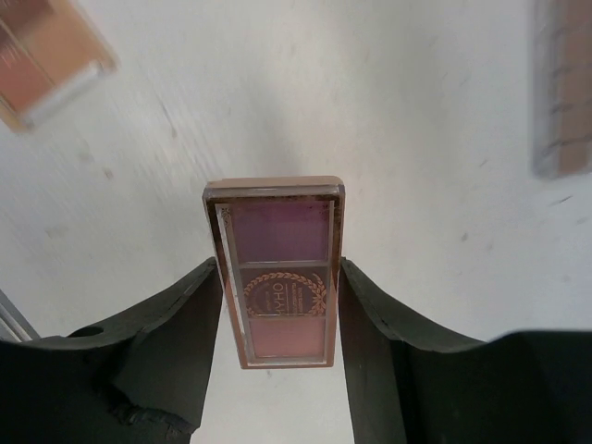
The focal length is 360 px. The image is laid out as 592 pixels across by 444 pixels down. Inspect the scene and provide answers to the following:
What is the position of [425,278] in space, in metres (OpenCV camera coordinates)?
(0.092, 0.037, 0.258)

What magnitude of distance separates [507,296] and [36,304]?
334mm

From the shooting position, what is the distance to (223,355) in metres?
0.268

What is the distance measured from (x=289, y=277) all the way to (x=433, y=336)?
0.239ft

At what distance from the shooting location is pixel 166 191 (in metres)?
0.223

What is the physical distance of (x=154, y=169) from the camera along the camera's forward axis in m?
0.219

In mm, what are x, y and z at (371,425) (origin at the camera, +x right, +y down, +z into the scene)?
(17, 44, 79)

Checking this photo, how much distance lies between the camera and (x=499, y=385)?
0.036 meters

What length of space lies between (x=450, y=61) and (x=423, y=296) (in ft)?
0.512

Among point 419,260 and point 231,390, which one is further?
point 231,390

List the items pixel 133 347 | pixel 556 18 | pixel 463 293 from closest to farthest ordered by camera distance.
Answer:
pixel 133 347, pixel 556 18, pixel 463 293

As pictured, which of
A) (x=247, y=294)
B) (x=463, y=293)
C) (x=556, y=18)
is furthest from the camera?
(x=463, y=293)

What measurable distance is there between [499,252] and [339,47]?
177 mm

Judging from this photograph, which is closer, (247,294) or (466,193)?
(247,294)

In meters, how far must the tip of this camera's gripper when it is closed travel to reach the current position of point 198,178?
0.102

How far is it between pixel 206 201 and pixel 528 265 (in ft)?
0.804

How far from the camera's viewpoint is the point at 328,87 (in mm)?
210

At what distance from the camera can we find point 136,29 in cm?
19.3

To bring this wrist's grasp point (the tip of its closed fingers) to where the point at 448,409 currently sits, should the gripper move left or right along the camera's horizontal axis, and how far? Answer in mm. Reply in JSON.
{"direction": "right", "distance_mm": 26}

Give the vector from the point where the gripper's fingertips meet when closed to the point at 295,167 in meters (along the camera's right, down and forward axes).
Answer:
(0.006, -0.053, 0.075)

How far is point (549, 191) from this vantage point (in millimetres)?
242

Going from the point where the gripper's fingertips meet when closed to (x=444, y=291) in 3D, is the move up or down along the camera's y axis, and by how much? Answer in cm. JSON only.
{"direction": "down", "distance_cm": 3.0}

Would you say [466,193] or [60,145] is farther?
[466,193]

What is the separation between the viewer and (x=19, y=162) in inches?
8.33

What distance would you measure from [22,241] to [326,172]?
0.648 ft

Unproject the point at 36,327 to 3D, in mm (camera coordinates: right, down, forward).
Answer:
(-181, 70, 249)

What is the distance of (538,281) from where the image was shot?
26.5 cm
